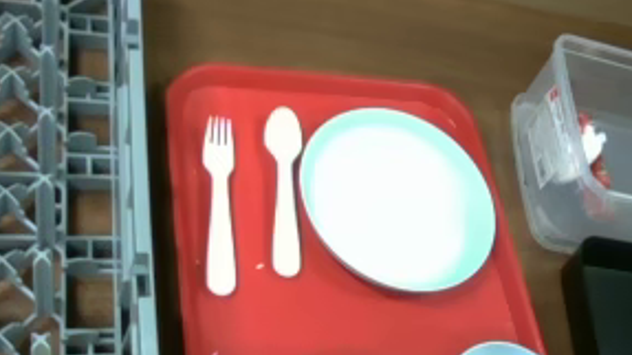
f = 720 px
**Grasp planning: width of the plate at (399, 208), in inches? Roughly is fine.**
7in or so.

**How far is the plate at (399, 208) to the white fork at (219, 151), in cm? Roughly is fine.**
I get 16cm.

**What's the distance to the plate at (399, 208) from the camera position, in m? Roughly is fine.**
I'd estimate 0.64m.

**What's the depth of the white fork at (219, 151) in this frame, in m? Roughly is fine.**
Approximately 0.59m.

